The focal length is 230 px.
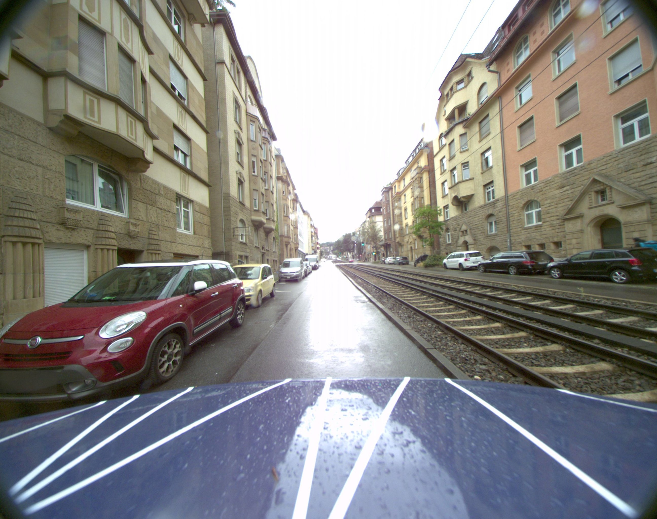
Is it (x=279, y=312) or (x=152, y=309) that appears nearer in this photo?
(x=152, y=309)

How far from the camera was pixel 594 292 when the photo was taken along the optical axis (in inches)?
335

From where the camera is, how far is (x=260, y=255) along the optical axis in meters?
22.8

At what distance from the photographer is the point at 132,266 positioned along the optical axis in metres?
8.44

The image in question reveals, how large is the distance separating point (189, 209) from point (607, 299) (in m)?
16.9

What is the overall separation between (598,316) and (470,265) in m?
14.3

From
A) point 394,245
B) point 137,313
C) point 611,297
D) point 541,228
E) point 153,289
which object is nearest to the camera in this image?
point 137,313

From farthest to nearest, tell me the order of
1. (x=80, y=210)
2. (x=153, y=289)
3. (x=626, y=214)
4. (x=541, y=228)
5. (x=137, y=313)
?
(x=541, y=228)
(x=626, y=214)
(x=80, y=210)
(x=153, y=289)
(x=137, y=313)

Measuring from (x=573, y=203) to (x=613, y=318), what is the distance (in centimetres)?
1367

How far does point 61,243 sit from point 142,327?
5.63 m

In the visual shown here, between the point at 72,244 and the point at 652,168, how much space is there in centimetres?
2368

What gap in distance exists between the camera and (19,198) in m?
5.15

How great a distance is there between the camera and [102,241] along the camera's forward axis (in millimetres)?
6830

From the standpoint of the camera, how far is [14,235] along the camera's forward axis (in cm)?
492

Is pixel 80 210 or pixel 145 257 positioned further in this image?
pixel 145 257

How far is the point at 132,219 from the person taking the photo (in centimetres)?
812

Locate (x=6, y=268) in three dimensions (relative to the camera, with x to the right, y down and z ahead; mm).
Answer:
(-6739, 138, 4813)

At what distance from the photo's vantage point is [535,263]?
43.8 ft

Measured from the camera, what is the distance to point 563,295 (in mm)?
7613

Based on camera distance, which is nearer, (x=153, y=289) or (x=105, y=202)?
(x=153, y=289)

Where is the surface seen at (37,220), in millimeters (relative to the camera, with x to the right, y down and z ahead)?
(-6892, -987, 5433)

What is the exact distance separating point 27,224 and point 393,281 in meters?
15.5

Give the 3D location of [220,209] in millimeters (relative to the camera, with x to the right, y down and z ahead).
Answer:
(-7768, -3710, 16380)
